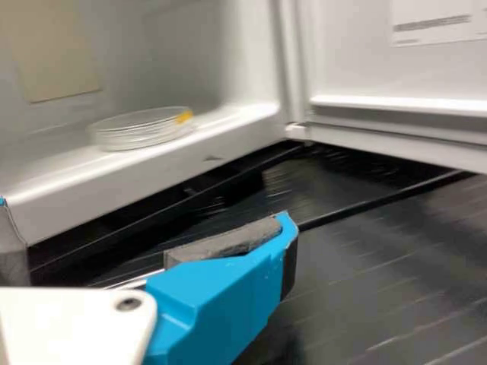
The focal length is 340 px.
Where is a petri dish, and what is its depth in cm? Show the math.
Pixel: (141, 126)
Edge pixels: (91, 140), (192, 118)
Span in the image = √((192 − 91)² + (140 − 118)²) = 103 px
Actual span ≈ 9.4 cm
Distance from the camera = focal length × actual span ÷ span in the image = 340 × 9.4 ÷ 103 = 31.0 cm
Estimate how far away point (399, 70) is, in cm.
24.8
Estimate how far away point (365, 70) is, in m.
0.27
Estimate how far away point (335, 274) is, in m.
0.21
